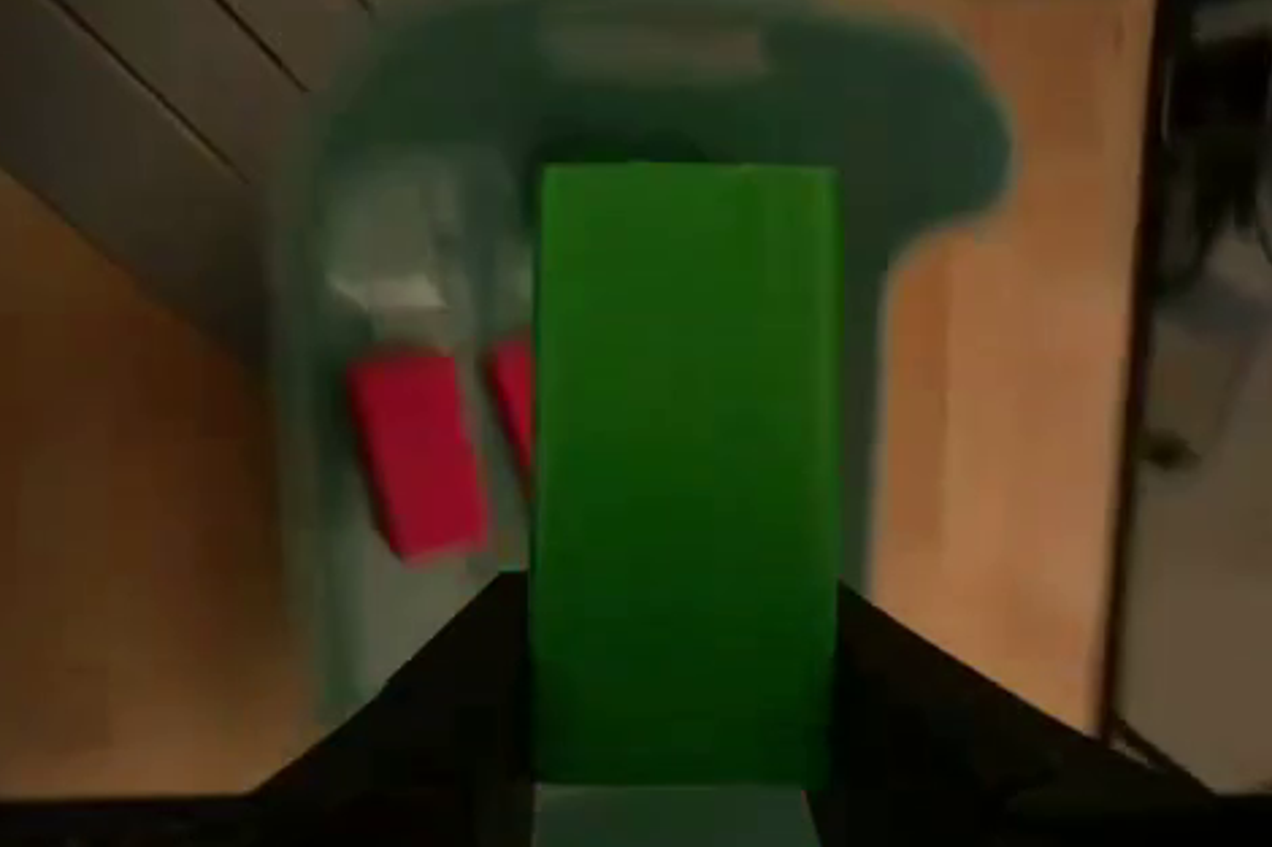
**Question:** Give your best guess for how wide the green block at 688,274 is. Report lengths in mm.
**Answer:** 29 mm

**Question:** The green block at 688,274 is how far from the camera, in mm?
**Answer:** 85 mm

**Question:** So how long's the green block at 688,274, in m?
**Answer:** 0.060 m

